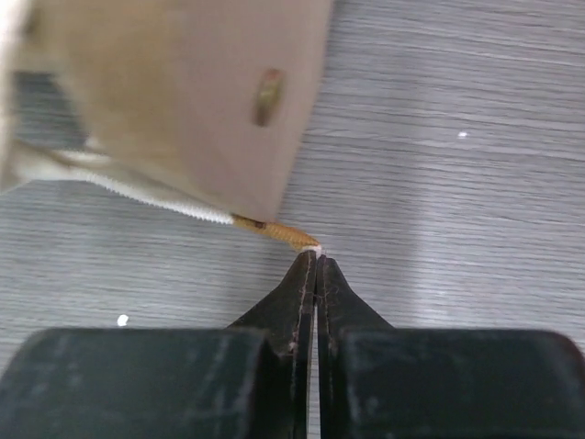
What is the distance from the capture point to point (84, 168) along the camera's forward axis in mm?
182

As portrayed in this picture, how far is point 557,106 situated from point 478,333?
7.55 inches

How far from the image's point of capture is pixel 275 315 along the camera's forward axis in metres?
0.089

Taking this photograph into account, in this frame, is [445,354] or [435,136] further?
[435,136]

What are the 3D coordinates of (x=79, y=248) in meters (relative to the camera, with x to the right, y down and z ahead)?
(-0.093, 0.013, 0.182)

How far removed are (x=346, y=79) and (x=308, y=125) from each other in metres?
0.028

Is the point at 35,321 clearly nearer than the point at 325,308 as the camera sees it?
No

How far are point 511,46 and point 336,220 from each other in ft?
0.389

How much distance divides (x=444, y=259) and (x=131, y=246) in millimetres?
139

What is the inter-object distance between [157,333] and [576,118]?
211mm

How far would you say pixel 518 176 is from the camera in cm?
17.6

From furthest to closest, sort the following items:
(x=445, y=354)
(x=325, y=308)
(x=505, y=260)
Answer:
(x=505, y=260) → (x=325, y=308) → (x=445, y=354)

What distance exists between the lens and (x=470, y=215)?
0.576 feet

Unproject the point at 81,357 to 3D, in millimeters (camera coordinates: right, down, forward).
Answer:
(-18, 12, 34)

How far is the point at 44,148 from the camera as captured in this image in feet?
0.603

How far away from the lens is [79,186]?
184mm

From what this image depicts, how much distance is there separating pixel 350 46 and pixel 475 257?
11.3cm

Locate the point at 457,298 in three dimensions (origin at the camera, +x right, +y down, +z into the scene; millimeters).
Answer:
(75, 36, 173)

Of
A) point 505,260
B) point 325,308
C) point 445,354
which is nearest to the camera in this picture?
point 445,354

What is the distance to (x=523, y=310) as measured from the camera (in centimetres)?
17.2

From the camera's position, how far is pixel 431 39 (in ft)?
0.597

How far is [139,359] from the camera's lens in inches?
1.34

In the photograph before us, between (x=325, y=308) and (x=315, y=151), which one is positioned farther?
(x=315, y=151)
